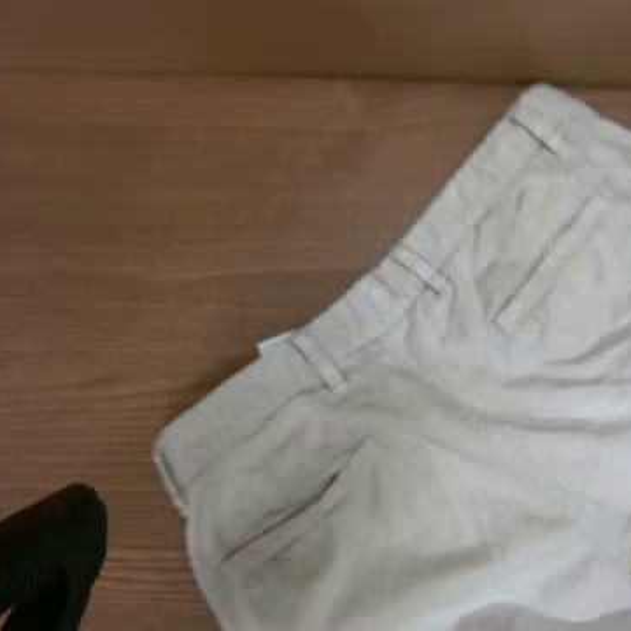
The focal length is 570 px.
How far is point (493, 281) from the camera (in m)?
0.448
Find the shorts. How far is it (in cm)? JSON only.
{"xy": [588, 358], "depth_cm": 43.8}
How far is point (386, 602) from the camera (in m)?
0.403
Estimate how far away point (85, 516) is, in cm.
9.1
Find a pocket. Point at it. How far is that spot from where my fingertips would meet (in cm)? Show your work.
Where the fingertips would meet: pixel (371, 518), depth ~ 9.5 cm
Pocket: pixel (307, 516), depth ~ 41.3 cm
Ahead = object depth - fingertip depth = 41.3 - 9.5 = 31.8 cm
Right of the fingertips ~ -5.0 cm
Down from the fingertips ~ 11.1 cm
Distance = sqrt(ahead**2 + right**2 + down**2) = sqrt(31.8**2 + (-5.0)**2 + 11.1**2) = 34.1 cm
